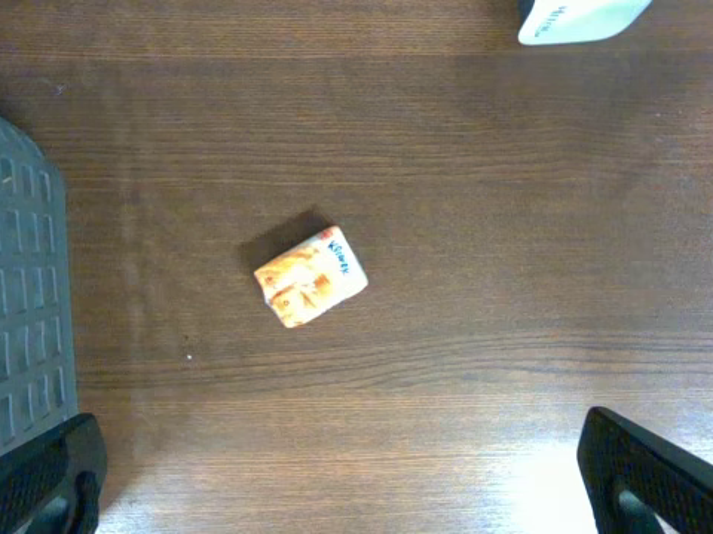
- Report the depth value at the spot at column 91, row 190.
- 0.385 m
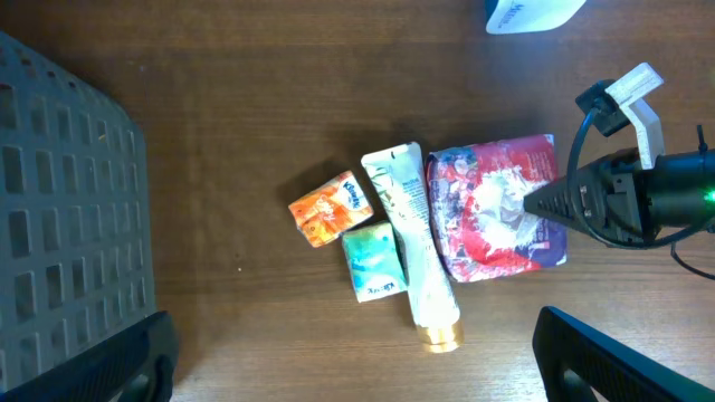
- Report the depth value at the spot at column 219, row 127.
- 0.391 m
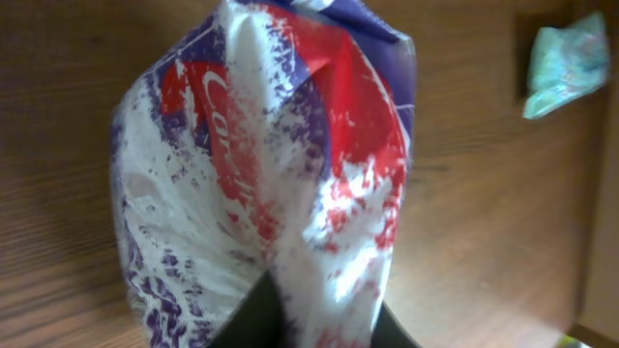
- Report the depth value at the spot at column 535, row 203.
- 0.378 m
